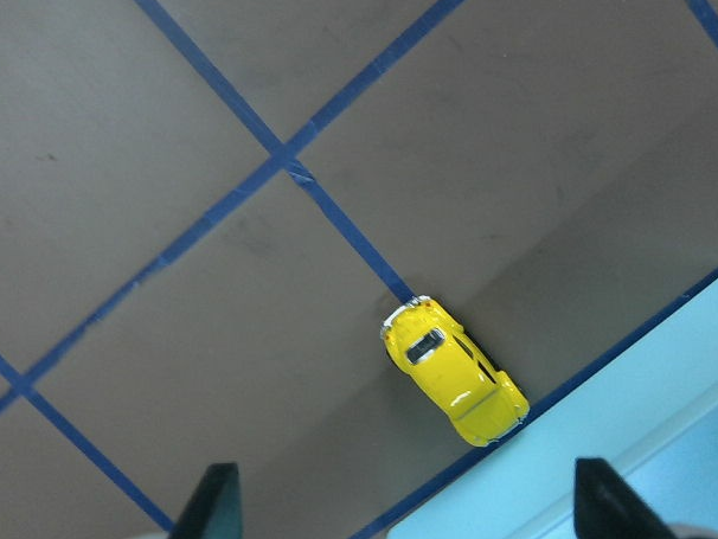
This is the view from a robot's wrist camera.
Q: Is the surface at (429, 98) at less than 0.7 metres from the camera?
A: yes
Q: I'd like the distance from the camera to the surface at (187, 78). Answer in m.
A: 0.332
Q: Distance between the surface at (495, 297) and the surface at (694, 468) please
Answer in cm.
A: 18.6
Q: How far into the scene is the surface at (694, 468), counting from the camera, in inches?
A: 14.7
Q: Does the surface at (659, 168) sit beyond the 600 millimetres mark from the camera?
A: no
